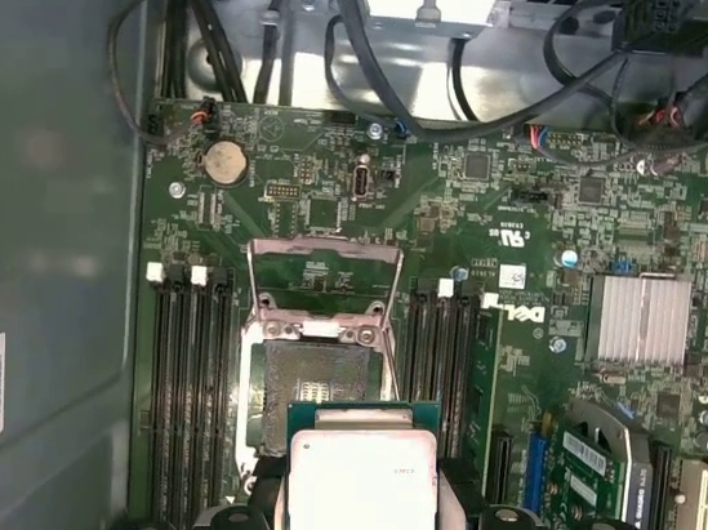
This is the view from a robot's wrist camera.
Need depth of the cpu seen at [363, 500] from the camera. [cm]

14 centimetres

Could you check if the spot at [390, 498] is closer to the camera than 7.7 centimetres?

no

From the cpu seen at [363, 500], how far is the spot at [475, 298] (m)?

0.13 metres

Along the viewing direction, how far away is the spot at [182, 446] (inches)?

10 inches

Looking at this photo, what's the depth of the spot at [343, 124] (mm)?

251 millimetres

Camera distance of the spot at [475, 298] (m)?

0.25 metres

